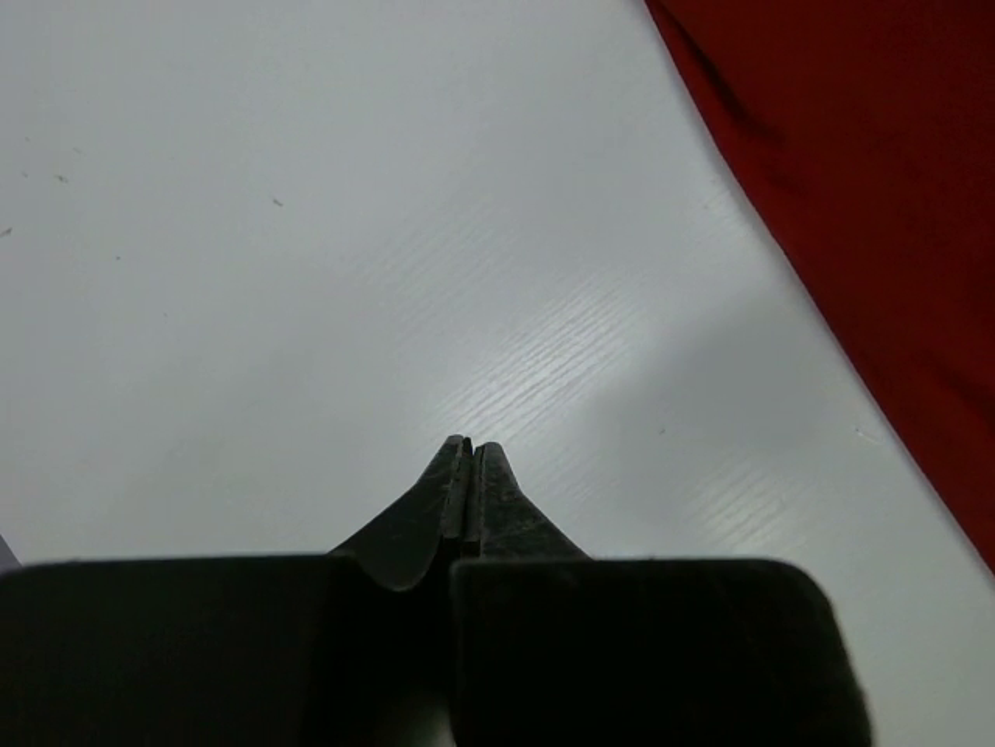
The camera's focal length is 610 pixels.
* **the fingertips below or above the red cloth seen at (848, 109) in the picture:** below
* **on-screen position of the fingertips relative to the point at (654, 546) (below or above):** above
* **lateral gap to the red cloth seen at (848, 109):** 15.1 centimeters right
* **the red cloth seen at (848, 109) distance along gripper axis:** 16.4 centimeters
